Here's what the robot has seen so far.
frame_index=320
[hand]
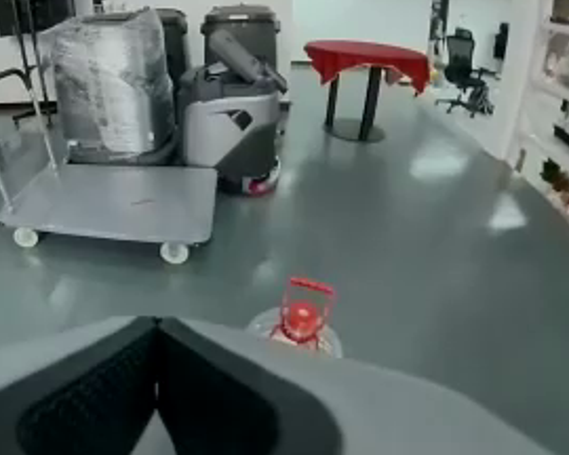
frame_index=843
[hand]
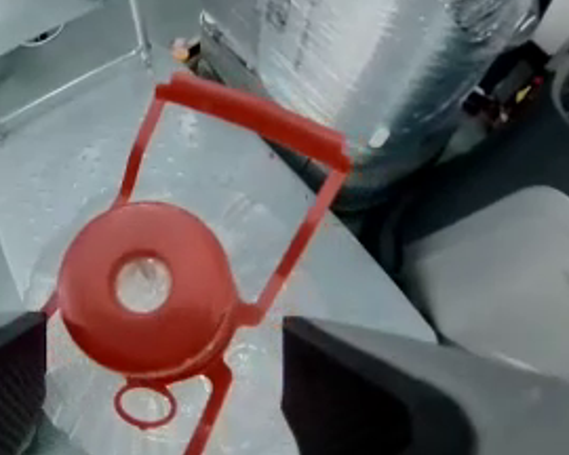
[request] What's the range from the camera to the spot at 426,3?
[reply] About 1.4 ft from the camera.
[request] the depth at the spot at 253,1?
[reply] 1.9 ft or so.
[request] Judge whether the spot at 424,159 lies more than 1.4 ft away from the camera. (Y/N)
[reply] Y.
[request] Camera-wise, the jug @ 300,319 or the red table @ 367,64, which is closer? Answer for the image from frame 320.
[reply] The jug.
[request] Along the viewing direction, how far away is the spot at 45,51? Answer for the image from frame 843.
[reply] 3.0 ft.
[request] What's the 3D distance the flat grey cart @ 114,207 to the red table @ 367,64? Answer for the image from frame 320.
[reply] roughly 6.5 ft
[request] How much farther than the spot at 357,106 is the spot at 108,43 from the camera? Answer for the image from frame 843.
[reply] 1.3 ft, approximately.
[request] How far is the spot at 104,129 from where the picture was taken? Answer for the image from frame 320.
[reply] I'd estimate 5.3 ft.
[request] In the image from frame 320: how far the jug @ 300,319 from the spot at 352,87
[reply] Close to 14.0 ft.
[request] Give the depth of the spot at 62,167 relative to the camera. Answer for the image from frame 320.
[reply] 5.2 ft from the camera.
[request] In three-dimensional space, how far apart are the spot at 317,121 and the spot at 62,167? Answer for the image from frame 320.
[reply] Around 7.8 ft.
